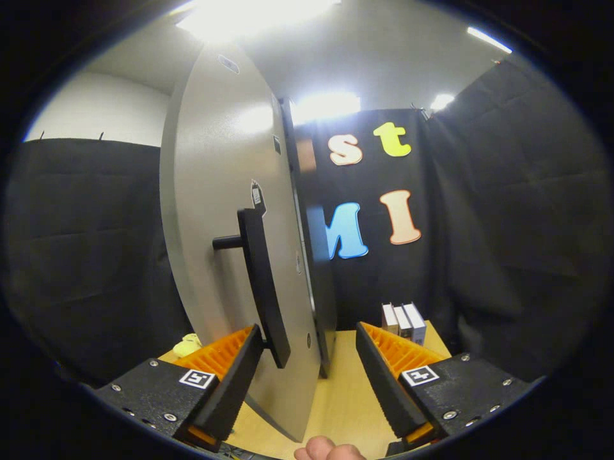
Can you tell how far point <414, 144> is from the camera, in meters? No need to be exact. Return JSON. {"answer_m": 0.97}
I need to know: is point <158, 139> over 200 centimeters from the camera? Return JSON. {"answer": false}
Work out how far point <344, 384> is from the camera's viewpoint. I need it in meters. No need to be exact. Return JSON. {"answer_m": 0.46}
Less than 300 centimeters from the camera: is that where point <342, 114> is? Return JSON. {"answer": true}
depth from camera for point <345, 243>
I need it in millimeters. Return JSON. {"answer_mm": 1032}
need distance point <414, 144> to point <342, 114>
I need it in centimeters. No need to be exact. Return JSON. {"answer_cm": 48}
